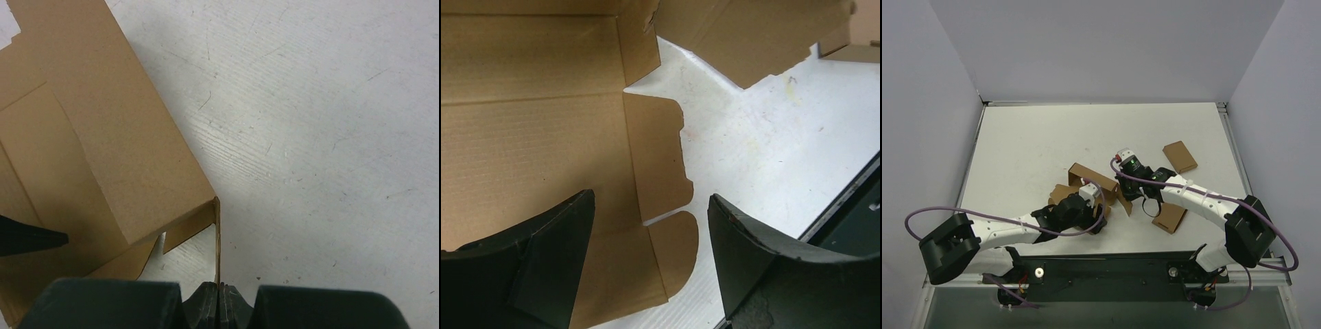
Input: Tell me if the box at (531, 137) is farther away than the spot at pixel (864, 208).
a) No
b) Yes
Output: a
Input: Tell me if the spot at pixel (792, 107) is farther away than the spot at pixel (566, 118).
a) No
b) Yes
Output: b
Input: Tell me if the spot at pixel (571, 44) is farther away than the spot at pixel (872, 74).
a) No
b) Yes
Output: a
